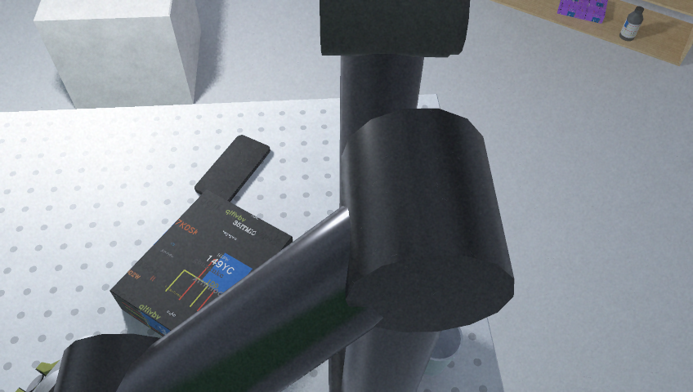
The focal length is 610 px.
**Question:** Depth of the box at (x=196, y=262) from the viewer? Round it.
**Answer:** 88cm

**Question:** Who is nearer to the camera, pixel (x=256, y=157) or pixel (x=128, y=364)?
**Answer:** pixel (x=128, y=364)

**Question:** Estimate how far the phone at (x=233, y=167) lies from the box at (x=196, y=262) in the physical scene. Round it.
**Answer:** 22cm

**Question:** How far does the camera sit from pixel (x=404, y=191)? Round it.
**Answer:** 35cm

